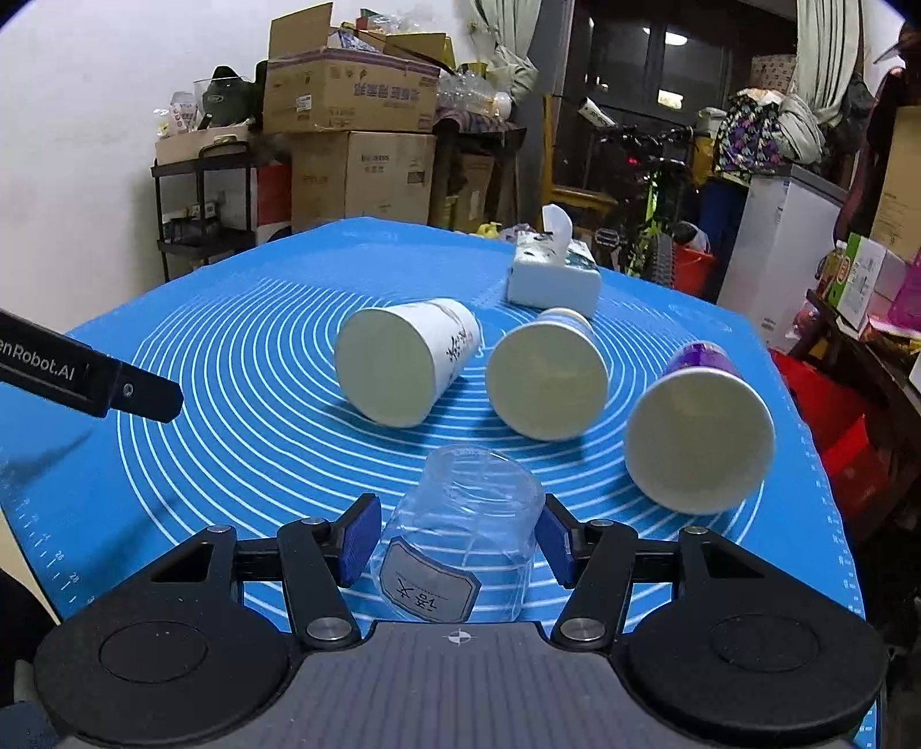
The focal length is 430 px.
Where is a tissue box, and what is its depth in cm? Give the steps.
Pixel: (553, 277)
Edge pixels: (514, 250), (596, 267)
Span in the image = sqrt((596 - 514)**2 + (267 - 250)**2) = 84 px
Physical span ~ 8.2 cm
Distance = focal length * physical span / span in the image = 430 * 8.2 / 84 = 42.0 cm
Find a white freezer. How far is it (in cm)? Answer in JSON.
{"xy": [777, 242], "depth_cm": 105.0}
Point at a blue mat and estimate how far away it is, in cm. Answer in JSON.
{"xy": [242, 461], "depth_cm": 20.6}
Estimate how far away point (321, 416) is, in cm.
24.5
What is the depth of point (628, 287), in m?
0.537
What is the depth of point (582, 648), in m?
0.054
